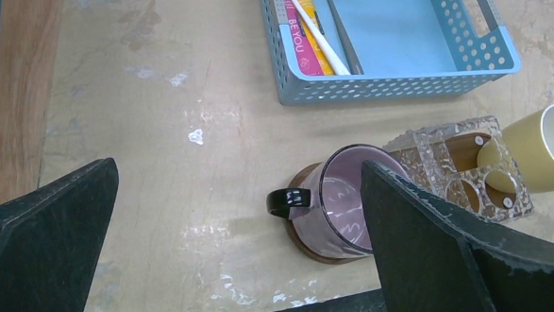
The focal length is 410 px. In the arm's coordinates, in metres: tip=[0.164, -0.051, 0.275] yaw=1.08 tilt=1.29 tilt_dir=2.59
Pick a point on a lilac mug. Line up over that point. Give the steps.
Lilac mug: at (318, 203)
Going straight down, the gripper lands at: (184, 245)
Error right in the picture ≈ 0.094 m
Error up in the picture ≈ 0.022 m
Picture right, in the arm's axes = (cos(yaw), sin(yaw)) = (cos(1.08), sin(1.08)) = (0.471, 0.882)
Picture up, in the arm's axes = (-sin(yaw), cos(yaw)) = (-0.882, 0.471)
Move = error right × picture right + error up × picture up = 0.094 × (0.471, 0.882) + 0.022 × (-0.882, 0.471) = (0.025, 0.093) m
Target = tip + move = (0.164, -0.051) + (0.025, 0.093) = (0.189, 0.042) m
Length of the move = √(0.025² + 0.093²) = 0.096 m
Lined up to begin with (within 0.02 m)? 0.096 ≥ 0.02, so no
